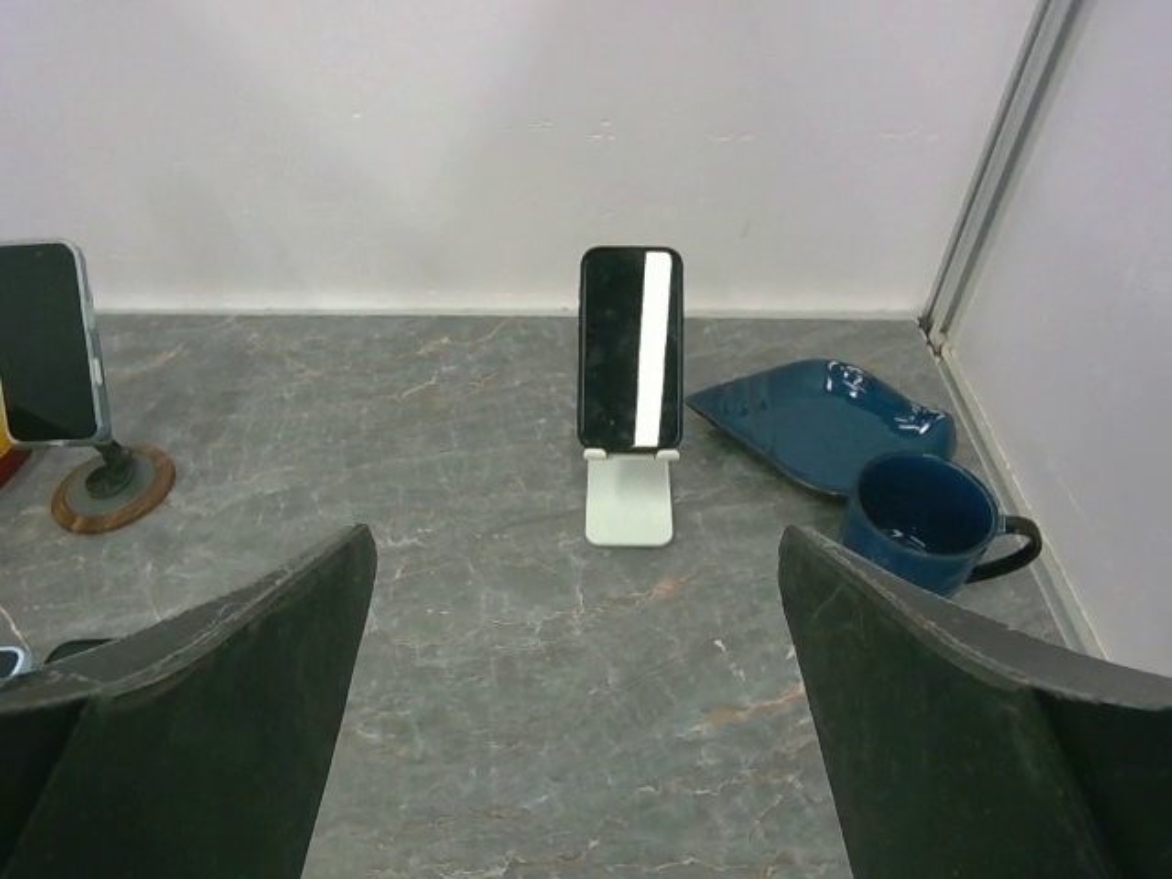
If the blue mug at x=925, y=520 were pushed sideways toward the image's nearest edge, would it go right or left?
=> right
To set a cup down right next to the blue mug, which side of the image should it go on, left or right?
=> right
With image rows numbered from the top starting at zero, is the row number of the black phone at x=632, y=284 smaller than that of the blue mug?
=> yes
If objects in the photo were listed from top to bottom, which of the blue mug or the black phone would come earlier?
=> the black phone
